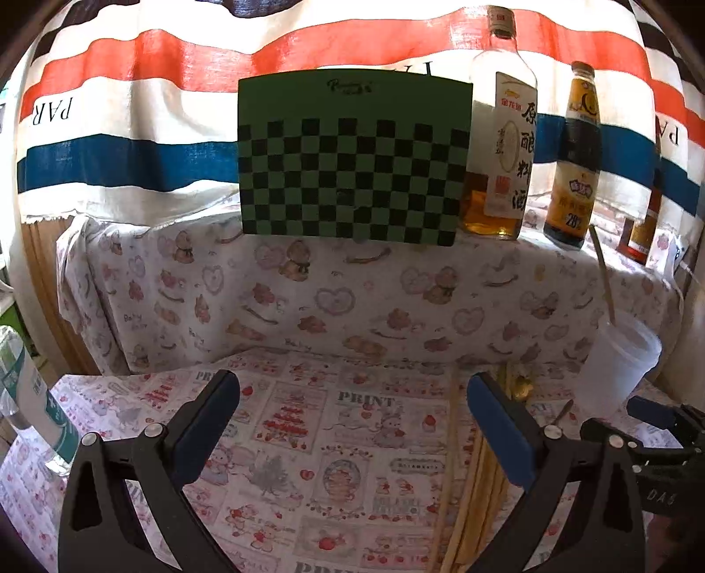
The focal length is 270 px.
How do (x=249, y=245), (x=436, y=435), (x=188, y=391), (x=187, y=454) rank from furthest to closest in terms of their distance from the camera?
1. (x=188, y=391)
2. (x=249, y=245)
3. (x=436, y=435)
4. (x=187, y=454)

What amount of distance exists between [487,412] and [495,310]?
0.192m

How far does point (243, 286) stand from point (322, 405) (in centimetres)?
13.8

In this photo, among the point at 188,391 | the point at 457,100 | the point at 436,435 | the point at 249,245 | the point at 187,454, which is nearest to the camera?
the point at 187,454

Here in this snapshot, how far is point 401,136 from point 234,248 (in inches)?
7.00

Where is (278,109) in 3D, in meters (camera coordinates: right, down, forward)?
(-0.053, -0.134, 0.158)

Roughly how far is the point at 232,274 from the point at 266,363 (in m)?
0.103

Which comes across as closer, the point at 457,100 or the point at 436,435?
the point at 457,100

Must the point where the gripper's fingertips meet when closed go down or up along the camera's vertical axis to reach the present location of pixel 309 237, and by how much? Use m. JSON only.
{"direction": "up", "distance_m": 0.084}

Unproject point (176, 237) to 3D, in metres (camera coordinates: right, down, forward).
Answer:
(-0.188, -0.062, 0.243)

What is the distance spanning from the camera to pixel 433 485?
0.165 meters

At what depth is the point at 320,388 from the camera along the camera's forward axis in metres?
0.257

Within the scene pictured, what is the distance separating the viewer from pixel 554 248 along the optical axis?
0.231 metres

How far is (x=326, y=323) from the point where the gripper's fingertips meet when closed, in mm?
138

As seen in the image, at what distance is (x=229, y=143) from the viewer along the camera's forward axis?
0.775 ft

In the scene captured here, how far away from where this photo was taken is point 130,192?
21.2 cm

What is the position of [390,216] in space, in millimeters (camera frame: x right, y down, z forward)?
(29, -59, 197)

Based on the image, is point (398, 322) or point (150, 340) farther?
point (150, 340)

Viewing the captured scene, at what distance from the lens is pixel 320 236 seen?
211 millimetres

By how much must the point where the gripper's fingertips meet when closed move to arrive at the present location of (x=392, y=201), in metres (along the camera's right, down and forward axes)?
(0.031, -0.104, 0.060)

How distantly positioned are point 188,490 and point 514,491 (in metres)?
0.260

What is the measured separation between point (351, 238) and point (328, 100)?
0.109 m

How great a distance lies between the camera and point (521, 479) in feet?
0.184

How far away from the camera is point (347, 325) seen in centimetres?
26.6

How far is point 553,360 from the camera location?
28.1 centimetres

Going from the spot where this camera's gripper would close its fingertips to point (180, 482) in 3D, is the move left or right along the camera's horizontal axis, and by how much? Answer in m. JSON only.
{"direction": "left", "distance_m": 0.049}
